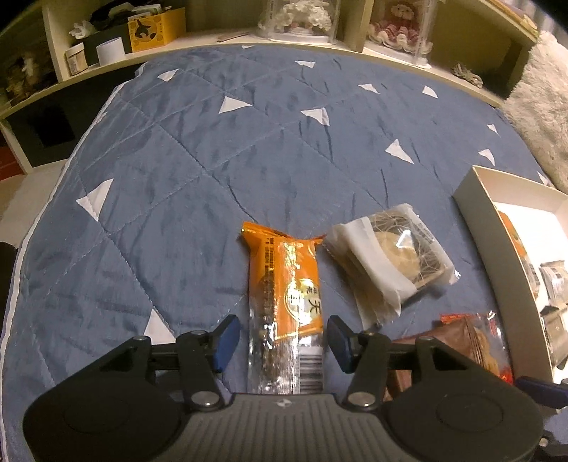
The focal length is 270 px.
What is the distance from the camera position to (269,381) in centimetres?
11.9

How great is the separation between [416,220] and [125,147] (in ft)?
0.908

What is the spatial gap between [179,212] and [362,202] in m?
0.155

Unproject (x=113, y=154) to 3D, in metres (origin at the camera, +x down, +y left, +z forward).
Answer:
(-0.104, 0.170, 0.210)

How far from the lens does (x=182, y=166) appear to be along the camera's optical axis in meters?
0.212

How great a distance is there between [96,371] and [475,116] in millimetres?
626

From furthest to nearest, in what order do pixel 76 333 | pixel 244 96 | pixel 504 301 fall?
pixel 244 96 > pixel 504 301 > pixel 76 333

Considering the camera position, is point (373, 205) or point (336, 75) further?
point (336, 75)

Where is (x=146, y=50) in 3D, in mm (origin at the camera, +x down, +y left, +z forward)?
(-469, 307, 395)

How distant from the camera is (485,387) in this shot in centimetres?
5.3

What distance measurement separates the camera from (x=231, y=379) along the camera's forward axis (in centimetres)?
14.5

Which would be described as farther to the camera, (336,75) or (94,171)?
(336,75)

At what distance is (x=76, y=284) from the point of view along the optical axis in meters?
0.147

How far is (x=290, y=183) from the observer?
22.1 centimetres

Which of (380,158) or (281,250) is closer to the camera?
(281,250)

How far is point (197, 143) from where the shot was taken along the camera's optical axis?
0.745 feet

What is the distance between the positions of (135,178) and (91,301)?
4.40 inches

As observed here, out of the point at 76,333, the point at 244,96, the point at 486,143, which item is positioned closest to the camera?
the point at 76,333

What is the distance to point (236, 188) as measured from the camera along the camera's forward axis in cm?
21.0

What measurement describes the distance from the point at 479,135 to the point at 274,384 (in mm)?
494

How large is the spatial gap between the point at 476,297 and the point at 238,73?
15.72 inches

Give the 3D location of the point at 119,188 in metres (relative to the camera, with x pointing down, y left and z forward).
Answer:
(-0.060, 0.140, 0.189)

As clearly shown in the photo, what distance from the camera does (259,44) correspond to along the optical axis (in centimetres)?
38.2
